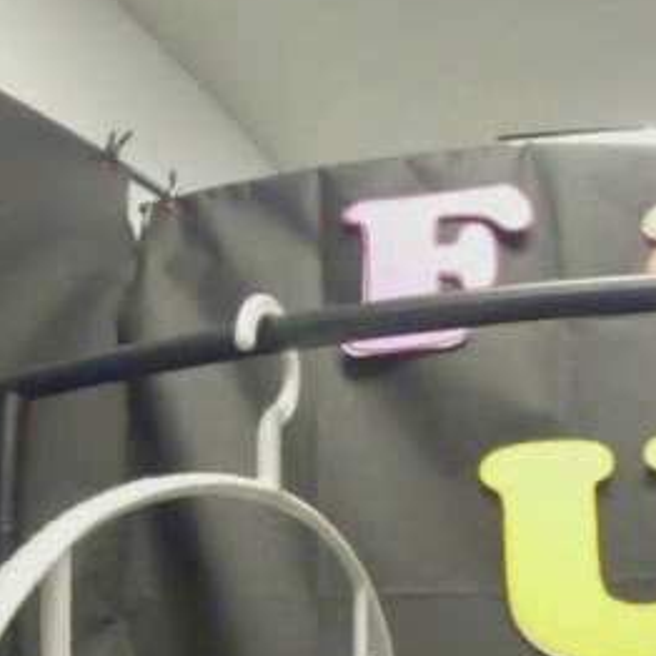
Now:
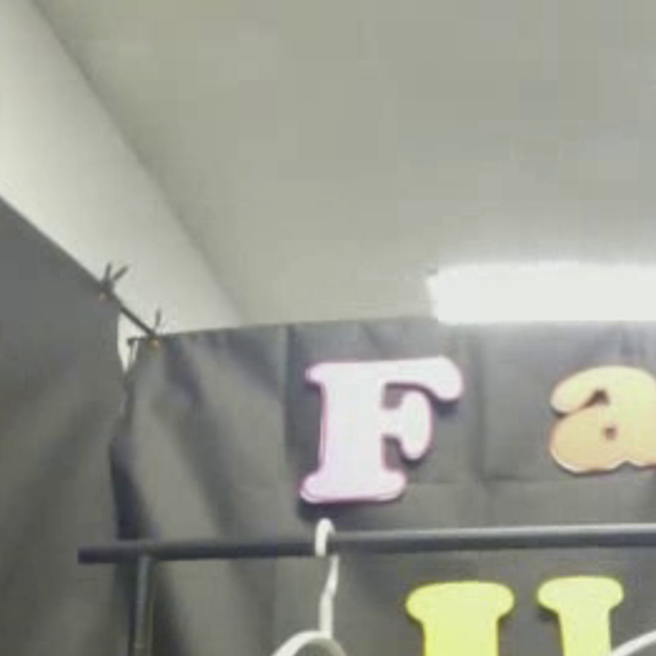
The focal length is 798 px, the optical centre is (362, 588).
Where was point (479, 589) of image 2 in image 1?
[569, 449]
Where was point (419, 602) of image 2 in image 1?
[494, 467]
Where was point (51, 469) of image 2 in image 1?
[40, 349]
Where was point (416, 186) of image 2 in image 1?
[469, 41]
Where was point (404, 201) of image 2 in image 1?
[458, 59]
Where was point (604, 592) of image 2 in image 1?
out of view
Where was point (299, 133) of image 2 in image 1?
out of view
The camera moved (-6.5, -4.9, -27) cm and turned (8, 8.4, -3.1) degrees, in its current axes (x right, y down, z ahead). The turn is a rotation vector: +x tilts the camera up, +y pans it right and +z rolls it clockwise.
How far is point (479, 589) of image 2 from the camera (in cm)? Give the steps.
Match in image 1: (569, 449)
Lens distortion: too large to triangulate
Depth ≈ 131.4 cm
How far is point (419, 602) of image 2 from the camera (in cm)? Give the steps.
Match in image 1: (494, 467)
Lens distortion: too large to triangulate
Depth ≈ 131.6 cm
